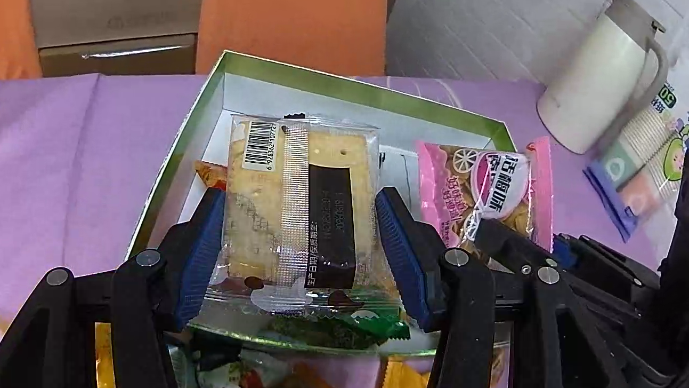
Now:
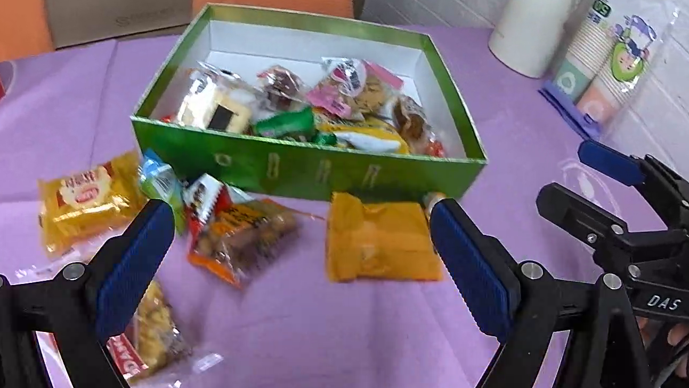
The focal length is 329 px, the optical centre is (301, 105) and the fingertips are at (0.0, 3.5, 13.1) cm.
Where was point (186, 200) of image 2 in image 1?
[202, 386]
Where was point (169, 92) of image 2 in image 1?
[173, 191]
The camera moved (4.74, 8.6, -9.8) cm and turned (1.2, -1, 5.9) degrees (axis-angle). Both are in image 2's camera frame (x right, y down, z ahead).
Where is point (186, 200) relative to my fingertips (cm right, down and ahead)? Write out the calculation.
In image 1: (202, 386)
Lens distortion: too large to triangulate
Estimated depth ≈ 21.6 cm
Right of the camera ≈ -8.2 cm
Down from the camera ≈ 6.7 cm
Offset = (right, down, depth) - fingertips = (-8.2, 6.7, 21.6) - (0.0, 3.5, 13.1) = (-8.2, 3.2, 8.5) cm
Between the fingers? no
